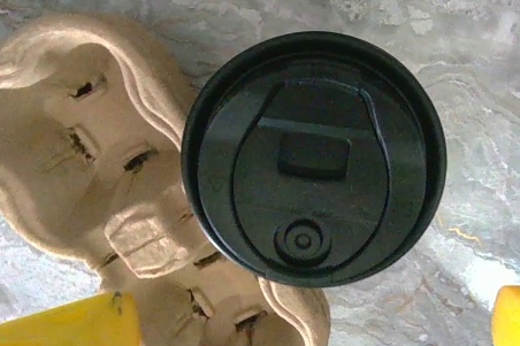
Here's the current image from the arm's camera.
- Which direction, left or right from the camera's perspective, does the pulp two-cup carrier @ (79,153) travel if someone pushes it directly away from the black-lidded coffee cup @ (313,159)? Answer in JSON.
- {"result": "left"}
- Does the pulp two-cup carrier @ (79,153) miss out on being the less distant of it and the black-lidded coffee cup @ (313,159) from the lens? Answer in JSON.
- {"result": "yes"}
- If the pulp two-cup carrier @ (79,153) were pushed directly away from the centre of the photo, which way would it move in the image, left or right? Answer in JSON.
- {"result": "left"}
